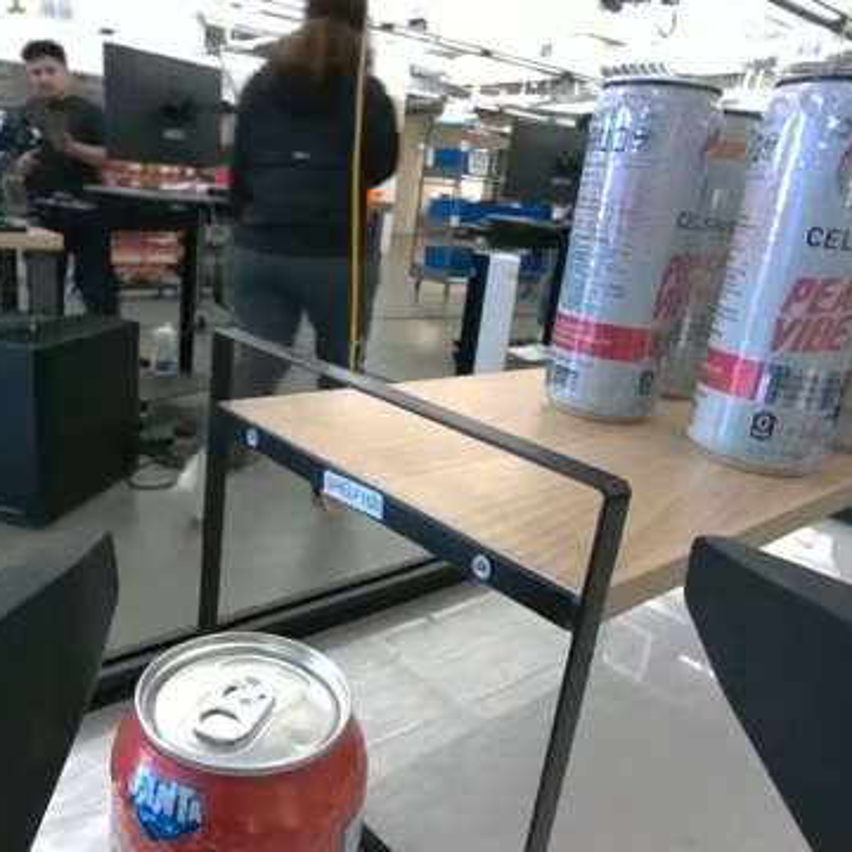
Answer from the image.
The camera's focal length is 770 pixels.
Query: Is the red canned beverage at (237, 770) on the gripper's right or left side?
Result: Left, as far as I can tell.
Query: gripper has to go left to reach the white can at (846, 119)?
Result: No.
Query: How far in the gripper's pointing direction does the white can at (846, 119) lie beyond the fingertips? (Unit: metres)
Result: Close to 0.216 m.
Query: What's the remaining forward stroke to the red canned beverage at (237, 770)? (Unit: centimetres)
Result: Still 3.7 cm.
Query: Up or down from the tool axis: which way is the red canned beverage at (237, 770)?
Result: Shift down.
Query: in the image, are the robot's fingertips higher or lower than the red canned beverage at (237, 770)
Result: In the image, the robot's fingertips appear higher than the red canned beverage at (237, 770).
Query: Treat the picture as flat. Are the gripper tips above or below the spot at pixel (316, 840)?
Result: The gripper tips appear above the spot at pixel (316, 840) in the picture.
